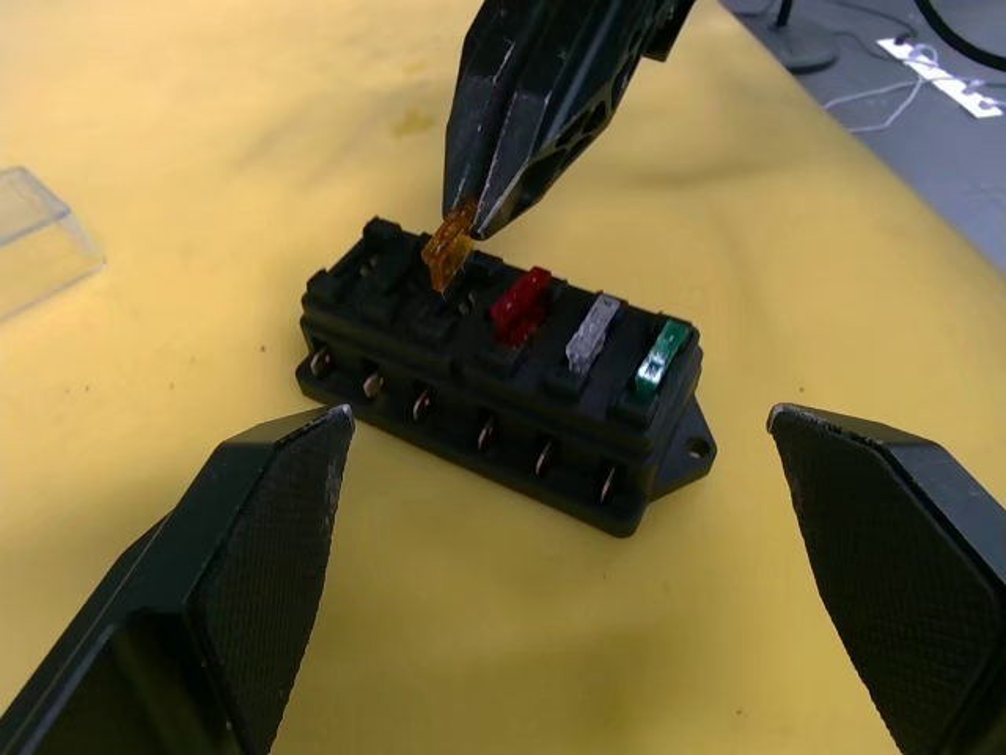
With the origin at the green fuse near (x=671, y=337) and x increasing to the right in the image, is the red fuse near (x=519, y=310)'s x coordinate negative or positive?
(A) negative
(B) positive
A
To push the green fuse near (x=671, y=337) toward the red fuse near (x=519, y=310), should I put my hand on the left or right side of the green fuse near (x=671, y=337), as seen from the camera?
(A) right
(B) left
A
